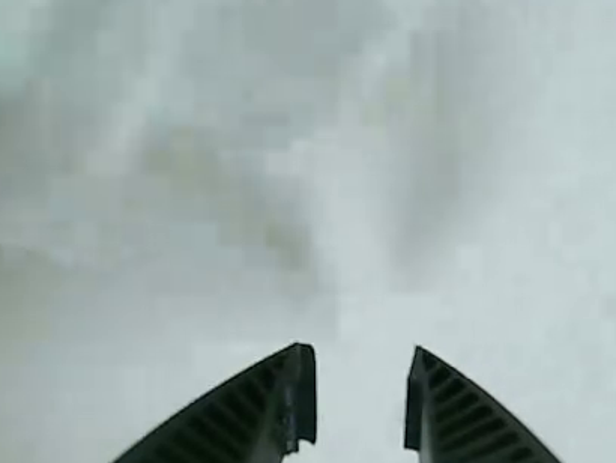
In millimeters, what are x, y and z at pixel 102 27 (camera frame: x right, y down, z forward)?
(-35, -35, 123)

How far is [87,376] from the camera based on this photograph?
0.15 metres

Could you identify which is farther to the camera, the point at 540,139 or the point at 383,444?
the point at 383,444

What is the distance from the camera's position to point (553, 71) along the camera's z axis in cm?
12.0

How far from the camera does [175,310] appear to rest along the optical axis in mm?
141

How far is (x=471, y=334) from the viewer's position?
138 mm

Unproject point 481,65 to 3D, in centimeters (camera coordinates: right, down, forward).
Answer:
(3.1, -3.0, 12.1)

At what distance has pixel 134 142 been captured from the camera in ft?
0.42

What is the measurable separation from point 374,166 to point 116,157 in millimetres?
49

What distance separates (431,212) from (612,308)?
0.141 feet

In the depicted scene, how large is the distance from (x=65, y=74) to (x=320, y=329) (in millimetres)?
68

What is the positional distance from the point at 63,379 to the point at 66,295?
2.0 cm

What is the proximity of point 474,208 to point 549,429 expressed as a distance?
0.05 meters

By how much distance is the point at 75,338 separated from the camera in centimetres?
14.4

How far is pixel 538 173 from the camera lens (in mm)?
127

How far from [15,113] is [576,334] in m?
0.12

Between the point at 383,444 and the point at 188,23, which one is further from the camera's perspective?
the point at 383,444

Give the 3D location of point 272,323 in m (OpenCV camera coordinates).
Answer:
(-0.007, 0.019, 0.140)

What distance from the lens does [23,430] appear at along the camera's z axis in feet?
0.50

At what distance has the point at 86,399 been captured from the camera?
148 mm
